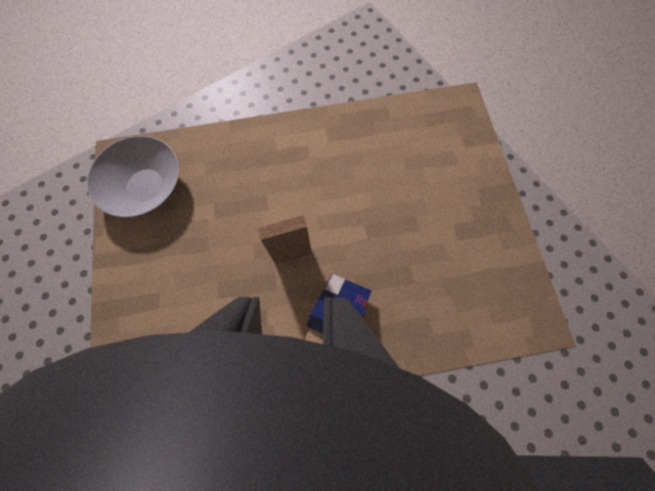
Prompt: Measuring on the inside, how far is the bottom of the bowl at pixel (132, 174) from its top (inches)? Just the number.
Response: 1.3

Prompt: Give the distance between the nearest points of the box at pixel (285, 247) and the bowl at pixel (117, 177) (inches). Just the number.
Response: 6.5

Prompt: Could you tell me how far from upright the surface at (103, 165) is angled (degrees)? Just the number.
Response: 43

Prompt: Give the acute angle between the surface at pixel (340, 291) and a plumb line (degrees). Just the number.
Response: 52

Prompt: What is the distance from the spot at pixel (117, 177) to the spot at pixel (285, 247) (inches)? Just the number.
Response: 11.9

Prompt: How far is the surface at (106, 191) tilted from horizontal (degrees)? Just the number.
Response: 41

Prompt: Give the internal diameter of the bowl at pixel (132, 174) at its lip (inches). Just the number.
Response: 5.1

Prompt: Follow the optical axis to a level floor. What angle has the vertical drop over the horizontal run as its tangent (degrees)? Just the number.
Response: 72

